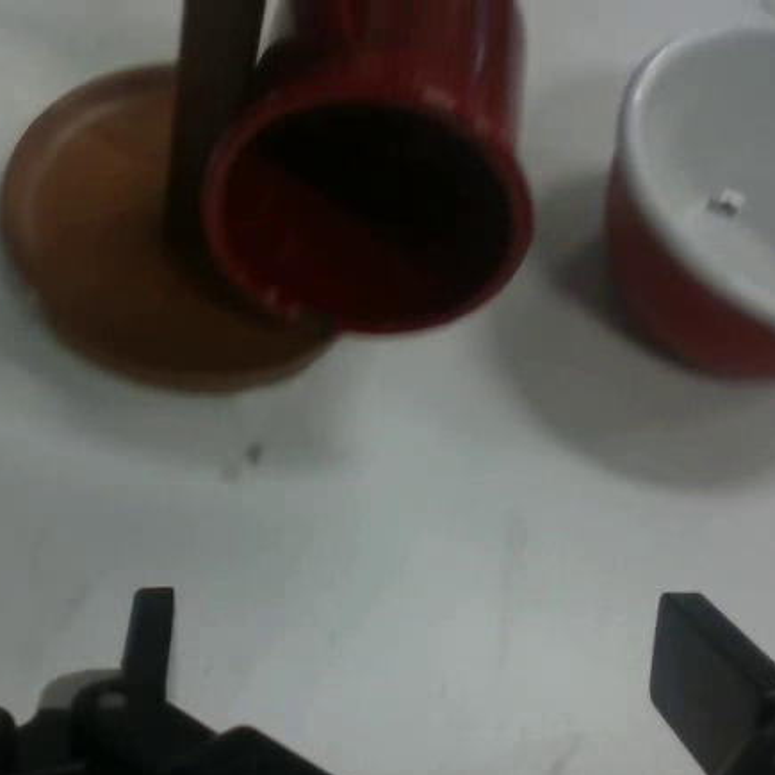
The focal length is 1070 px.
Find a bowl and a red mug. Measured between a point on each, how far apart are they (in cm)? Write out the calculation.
Bowl: pixel (704, 170), depth ≈ 45.6 cm
Red mug: pixel (367, 203), depth ≈ 38.9 cm
Gap in the image plane ≈ 15.2 cm
Depth gap = 45.6 - 38.9 = 6.7 cm
Total distance = √(gap in the image plane² + depth gap²) = √(15.2² + 6.7²) = 16.6 cm
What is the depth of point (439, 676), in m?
0.355
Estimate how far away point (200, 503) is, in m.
0.375
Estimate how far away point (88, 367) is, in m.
0.396
